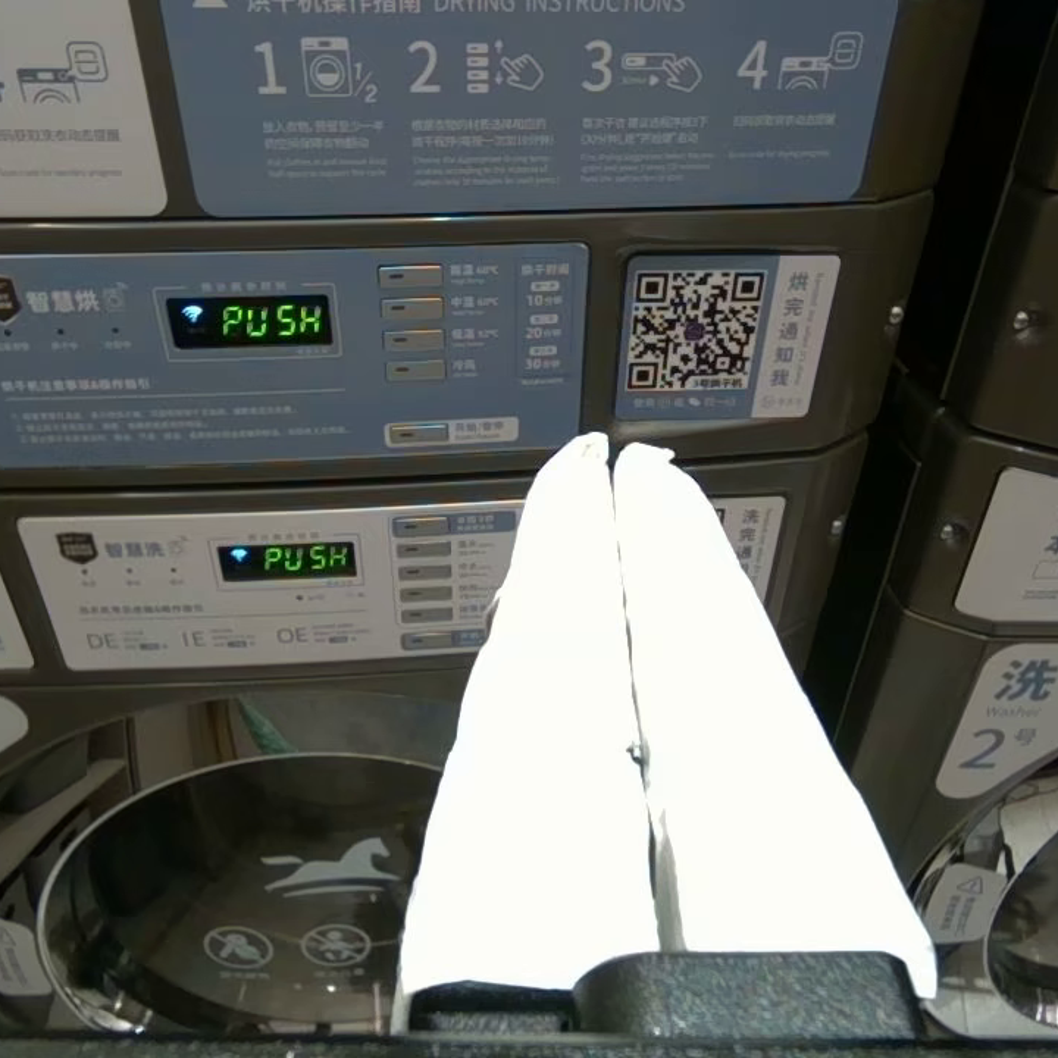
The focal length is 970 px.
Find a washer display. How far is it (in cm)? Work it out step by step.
Location: (287, 559)
Edge pixels: (220, 564), (356, 559)
Apparent size = sqrt((356 - 220)^2 + (564 - 559)^2) = 136 px
Actual size ≈ 7.1 cm
Distance from the camera = focal length * actual size / apparent size = 970 * 7.1 / 136 = 50.6 cm
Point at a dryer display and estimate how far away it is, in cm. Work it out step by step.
Location: (249, 319)
Edge pixels: (170, 323), (331, 320)
Apparent size = sqrt((331 - 170)^2 + (323 - 320)^2) = 161 px
Actual size ≈ 7.0 cm
Distance from the camera = focal length * actual size / apparent size = 970 * 7.0 / 161 = 42.2 cm
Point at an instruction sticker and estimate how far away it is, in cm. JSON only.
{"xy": [529, 102], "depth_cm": 38.2}
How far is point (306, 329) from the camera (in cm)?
43.0
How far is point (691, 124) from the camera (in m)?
0.40
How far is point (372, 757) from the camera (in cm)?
62.6
